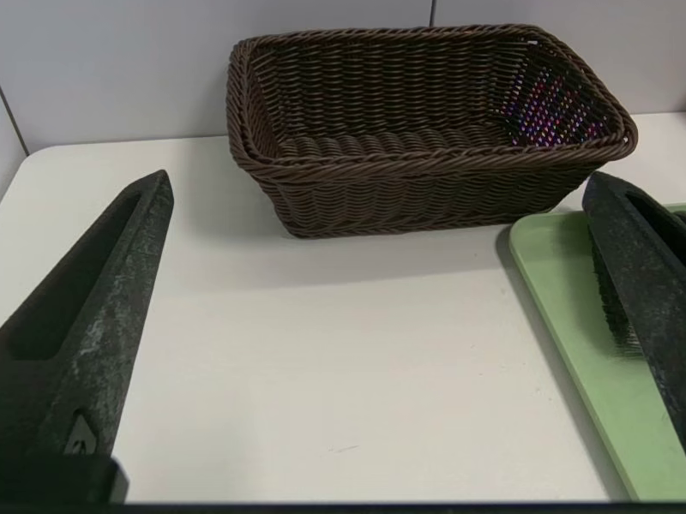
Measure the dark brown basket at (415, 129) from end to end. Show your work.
True size ≈ 29.4 cm
Endpoints: (229, 138), (628, 116)
Size in pixels = √((628 - 229)² + (138 - 116)²) = 400 px
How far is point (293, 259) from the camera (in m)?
0.435
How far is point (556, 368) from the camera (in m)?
0.361
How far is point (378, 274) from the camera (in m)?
0.422
